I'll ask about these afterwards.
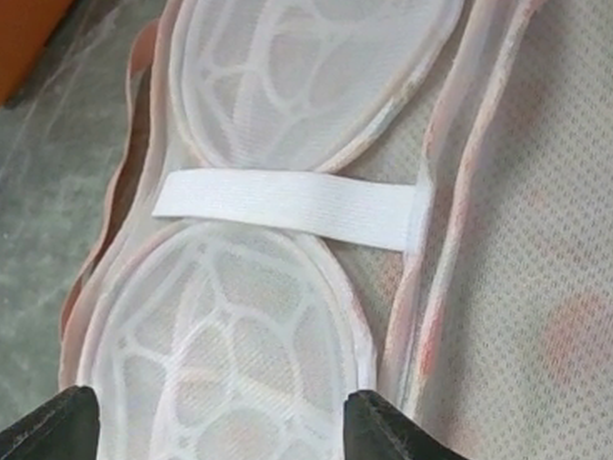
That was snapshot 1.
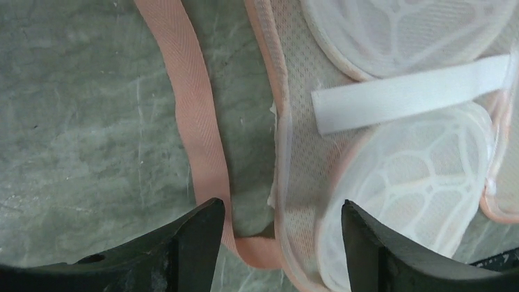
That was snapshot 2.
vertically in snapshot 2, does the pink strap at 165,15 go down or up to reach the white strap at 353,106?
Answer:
down
